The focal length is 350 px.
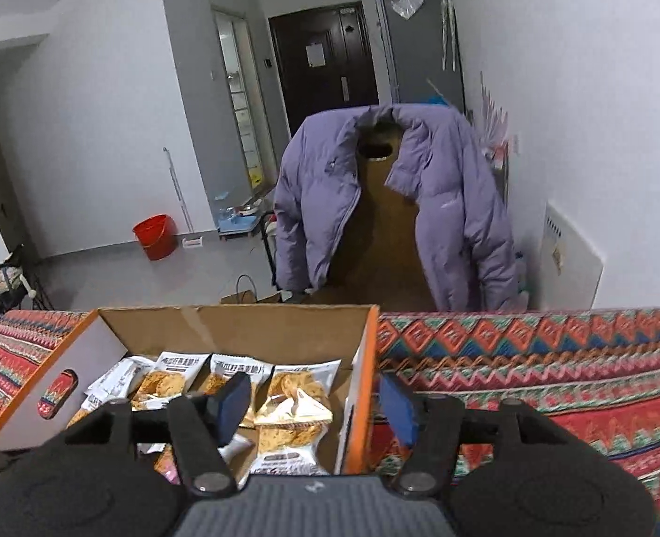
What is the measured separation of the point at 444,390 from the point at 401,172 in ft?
2.183

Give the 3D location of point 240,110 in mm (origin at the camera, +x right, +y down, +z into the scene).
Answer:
(-888, -1615, 3205)

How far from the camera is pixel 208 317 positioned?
0.316 meters

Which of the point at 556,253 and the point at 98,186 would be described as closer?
the point at 556,253

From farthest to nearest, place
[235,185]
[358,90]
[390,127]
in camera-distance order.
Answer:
[358,90]
[235,185]
[390,127]

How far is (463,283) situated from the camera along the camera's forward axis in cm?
88.0

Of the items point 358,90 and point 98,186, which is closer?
point 98,186

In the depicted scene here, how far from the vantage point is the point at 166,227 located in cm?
262.0

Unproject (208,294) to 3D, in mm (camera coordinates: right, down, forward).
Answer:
(-731, 148, 2018)

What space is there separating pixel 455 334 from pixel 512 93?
1.403 metres

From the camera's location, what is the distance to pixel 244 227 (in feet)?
8.641

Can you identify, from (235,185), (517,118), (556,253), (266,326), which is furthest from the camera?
(235,185)

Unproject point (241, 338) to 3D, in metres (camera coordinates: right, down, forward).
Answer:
(-0.084, 0.066, 0.318)

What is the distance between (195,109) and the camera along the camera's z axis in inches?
92.51

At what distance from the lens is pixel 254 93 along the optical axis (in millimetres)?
3495

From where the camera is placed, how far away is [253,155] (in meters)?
3.524

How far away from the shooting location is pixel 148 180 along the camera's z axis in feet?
8.296

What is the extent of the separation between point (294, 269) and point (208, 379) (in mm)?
866

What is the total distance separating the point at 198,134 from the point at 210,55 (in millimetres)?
819

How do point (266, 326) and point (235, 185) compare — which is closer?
point (266, 326)

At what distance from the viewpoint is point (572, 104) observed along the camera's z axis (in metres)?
0.739

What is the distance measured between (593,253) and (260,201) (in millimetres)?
2839

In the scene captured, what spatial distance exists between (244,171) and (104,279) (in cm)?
164.3
